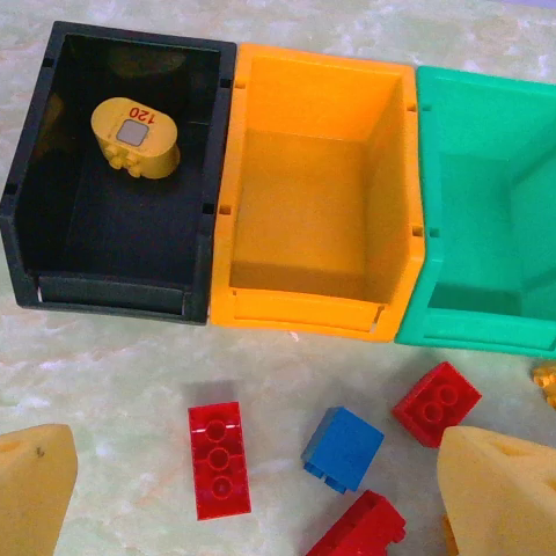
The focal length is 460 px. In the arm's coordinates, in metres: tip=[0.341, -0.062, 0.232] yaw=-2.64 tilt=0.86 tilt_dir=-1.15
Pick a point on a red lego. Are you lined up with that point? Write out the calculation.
Red lego: at (217, 439)
Where the gripper would land if lowered vertically: (228, 434)
Gap right in the picture ≈ -0.007 m
Gap up in the picture ≈ -0.003 m
Picture right, in the arm's axes = (cos(yaw), sin(yaw)) = (cos(-2.64), sin(-2.64)) = (-0.877, -0.481)
Picture up, in the arm's axes = (-sin(yaw), cos(yaw)) = (0.481, -0.877)
Move = gap right · picture right + gap up · picture up = -0.007 · (-0.877, -0.481) + (-0.003) · (0.481, -0.877) = (0.005, 0.006) m
Target = tip + move = (0.341, -0.062) + (0.005, 0.006) = (0.346, -0.056) m
Length of the move = √(0.005² + 0.006²) = 0.008 m
Lined up (within 0.02 m)? 0.008 < 0.02, so yes
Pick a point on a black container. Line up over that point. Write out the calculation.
Black container: at (101, 240)
Where the gripper would land if lowered vertically: (228, 434)
Gap right in the picture ≈ -0.095 m
Gap up in the picture ≈ 0.132 m
Picture right, in the arm's axes = (cos(yaw), sin(yaw)) = (cos(-2.64), sin(-2.64)) = (-0.877, -0.481)
Picture up, in the arm's axes = (-sin(yaw), cos(yaw)) = (0.481, -0.877)
Move = gap right · picture right + gap up · picture up = -0.095 · (-0.877, -0.481) + 0.132 · (0.481, -0.877) = (0.147, -0.070) m
Target = tip + move = (0.341, -0.062) + (0.147, -0.070) = (0.488, -0.132) m
Length of the move = √(0.147² + (-0.070)²) = 0.163 m
Lined up to begin with (within 0.02 m)? 0.163 ≥ 0.02, so no
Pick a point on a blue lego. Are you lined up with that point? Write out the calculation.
Blue lego: at (345, 443)
Where the gripper would land if lowered vertically: (228, 434)
Gap right in the picture ≈ 0.070 m
Gap up in the picture ≈ -0.004 m
Picture right, in the arm's axes = (cos(yaw), sin(yaw)) = (cos(-2.64), sin(-2.64)) = (-0.877, -0.481)
Picture up, in the arm's axes = (-sin(yaw), cos(yaw)) = (0.481, -0.877)
Move = gap right · picture right + gap up · picture up = 0.070 · (-0.877, -0.481) + (-0.004) · (0.481, -0.877) = (-0.063, -0.030) m
Target = tip + move = (0.341, -0.062) + (-0.063, -0.030) = (0.278, -0.092) m
Length of the move = √((-0.063)² + (-0.030)²) = 0.070 m
Lined up (within 0.02 m)? 0.070 ≥ 0.02, so no
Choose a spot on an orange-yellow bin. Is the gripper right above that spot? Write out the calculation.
Orange-yellow bin: at (319, 225)
Where the gripper would land if lowered vertically: (228, 434)
Gap right in the picture ≈ 0.065 m
Gap up in the picture ≈ 0.151 m
Picture right, in the arm's axes = (cos(yaw), sin(yaw)) = (cos(-2.64), sin(-2.64)) = (-0.877, -0.481)
Picture up, in the arm's axes = (-sin(yaw), cos(yaw)) = (0.481, -0.877)
Move = gap right · picture right + gap up · picture up = 0.065 · (-0.877, -0.481) + 0.151 · (0.481, -0.877) = (0.016, -0.164) m
Target = tip + move = (0.341, -0.062) + (0.016, -0.164) = (0.357, -0.226) m
Length of the move = √(0.016² + (-0.164)²) = 0.165 m
Lined up (within 0.02 m)? 0.165 ≥ 0.02, so no
